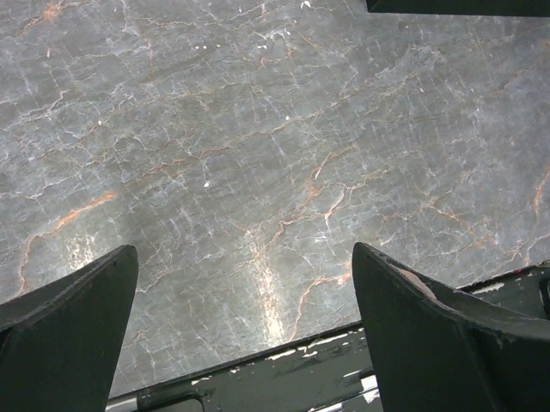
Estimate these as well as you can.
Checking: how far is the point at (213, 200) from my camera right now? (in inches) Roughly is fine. 13 in
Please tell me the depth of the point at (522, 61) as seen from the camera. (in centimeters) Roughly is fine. 48 cm
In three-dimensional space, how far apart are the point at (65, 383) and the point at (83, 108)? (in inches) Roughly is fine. 11 in
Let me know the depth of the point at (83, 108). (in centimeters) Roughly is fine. 31 cm
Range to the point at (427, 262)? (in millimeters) 408 mm
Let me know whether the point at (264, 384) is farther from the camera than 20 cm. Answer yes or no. yes
